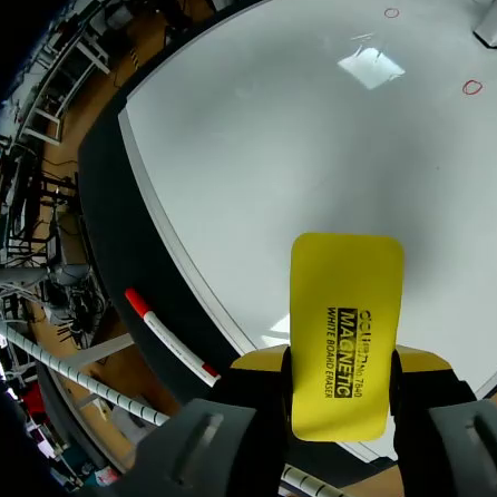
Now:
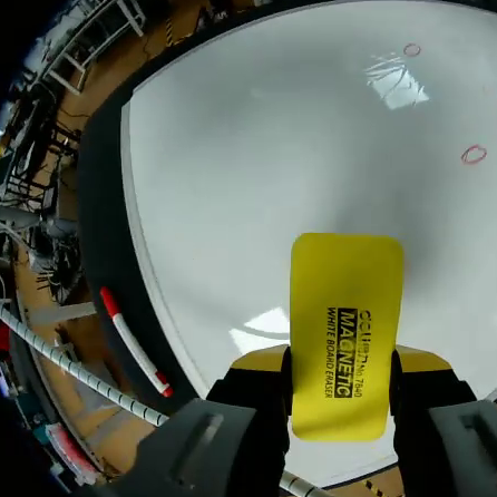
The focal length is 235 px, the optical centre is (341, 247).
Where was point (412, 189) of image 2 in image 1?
[428, 123]
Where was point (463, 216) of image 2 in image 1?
[476, 141]
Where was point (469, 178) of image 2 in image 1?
[472, 110]
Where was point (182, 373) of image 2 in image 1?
[234, 358]
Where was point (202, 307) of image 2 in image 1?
[249, 271]
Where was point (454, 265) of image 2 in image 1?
[482, 183]
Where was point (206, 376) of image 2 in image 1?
hidden
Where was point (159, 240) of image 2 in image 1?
[191, 216]
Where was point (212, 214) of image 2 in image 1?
[246, 176]
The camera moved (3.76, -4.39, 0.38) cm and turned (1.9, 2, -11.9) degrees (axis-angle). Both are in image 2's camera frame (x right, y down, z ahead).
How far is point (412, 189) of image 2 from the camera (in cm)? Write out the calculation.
Match in image 1: (428, 123)
Lens distortion: too large to triangulate
Depth by eye ≈ 19.9 cm
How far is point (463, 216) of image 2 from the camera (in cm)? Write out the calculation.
Match in image 1: (476, 141)
Lens distortion: too large to triangulate
Depth by eye ≈ 20.2 cm
